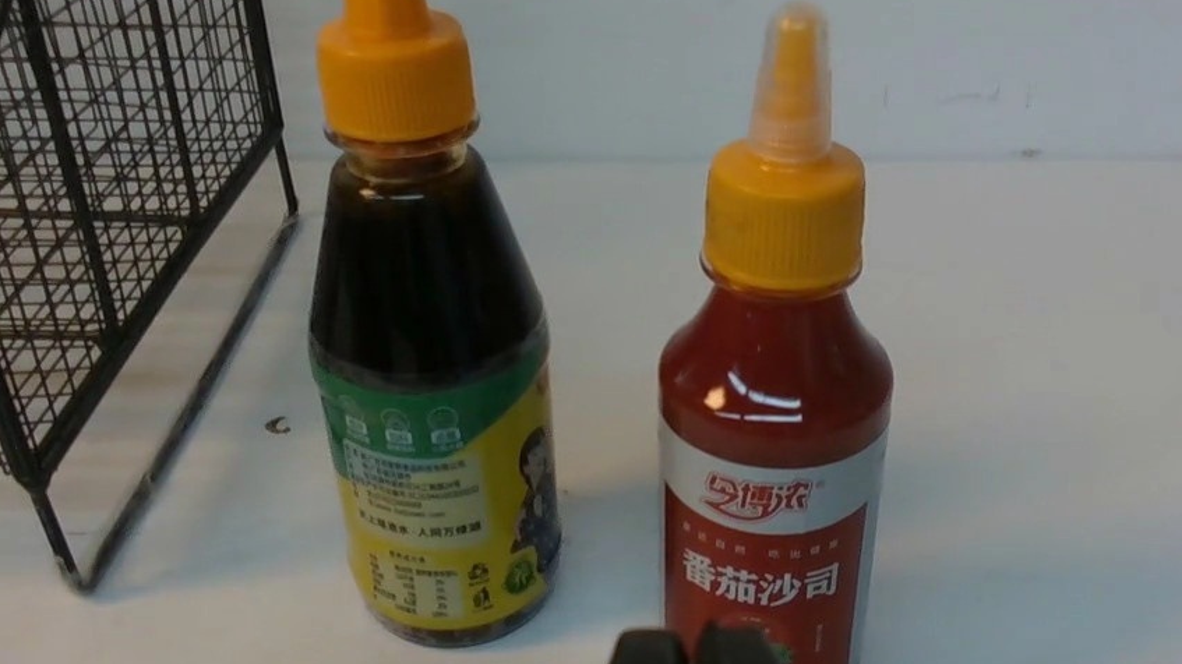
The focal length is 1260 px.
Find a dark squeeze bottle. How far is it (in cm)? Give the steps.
Pixel: (429, 345)
Opposite edges: (314, 278), (524, 260)
Span in pixels = √((524 - 314)² + (278 - 260)²) = 211 px
Actual span ≈ 4.7 cm
Depth = focal length × actual span / span in pixels = 1260 × 4.7 / 211 = 28.1 cm
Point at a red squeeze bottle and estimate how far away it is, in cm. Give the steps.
Pixel: (776, 427)
Opposite edges: (666, 346), (892, 375)
Span in pixels = √((892 - 666)² + (375 - 346)²) = 228 px
Actual span ≈ 4.7 cm
Depth = focal length × actual span / span in pixels = 1260 × 4.7 / 228 = 26.0 cm
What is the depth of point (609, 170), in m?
0.599
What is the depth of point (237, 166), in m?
0.491
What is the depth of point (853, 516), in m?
0.271
